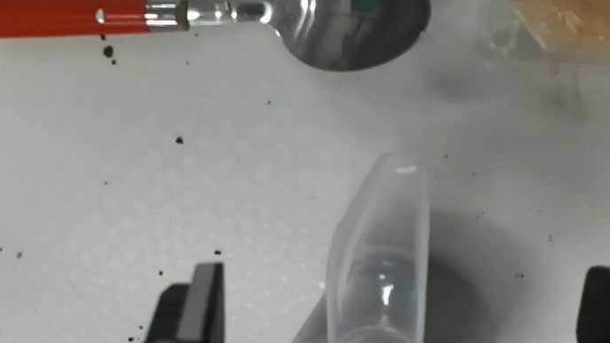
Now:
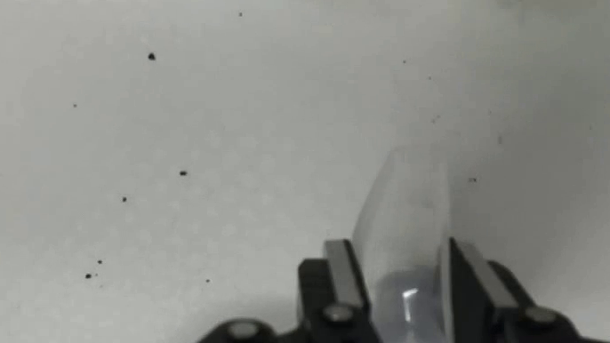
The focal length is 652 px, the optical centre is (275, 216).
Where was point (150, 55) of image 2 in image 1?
[177, 139]
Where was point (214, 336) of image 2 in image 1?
on the gripper
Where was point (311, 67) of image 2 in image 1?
[346, 158]
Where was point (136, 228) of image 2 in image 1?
hidden
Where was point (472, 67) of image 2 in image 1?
[521, 165]
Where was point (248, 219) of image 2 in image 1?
[284, 299]
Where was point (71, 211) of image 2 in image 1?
[109, 281]
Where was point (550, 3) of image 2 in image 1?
out of view
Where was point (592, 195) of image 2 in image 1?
out of view
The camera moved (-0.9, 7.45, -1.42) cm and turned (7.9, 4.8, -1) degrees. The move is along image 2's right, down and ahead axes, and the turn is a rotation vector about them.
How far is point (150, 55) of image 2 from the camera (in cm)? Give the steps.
In image 1: (177, 139)
Lens distortion: small
Corrected for the turn = (177, 139) rotated by (-7.9, -4.8, 1) degrees = (122, 227)
Disparity in y = 227 − 55 = 172 px
Pixels from centre = 227 − 216 = 11 px
Depth = (focal length × move down − pixels from centre × move ahead) ÷ disparity = (652 × 7.45 − 11 × (-1.42)) ÷ 172 = (4857.4 − (-15.62)) ÷ 172 = 4873.02 ÷ 172 = 28.3 cm
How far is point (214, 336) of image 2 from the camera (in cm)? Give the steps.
In image 1: it moves with the camera, so can't triangulate
Estimated depth ≈ 12.2 cm
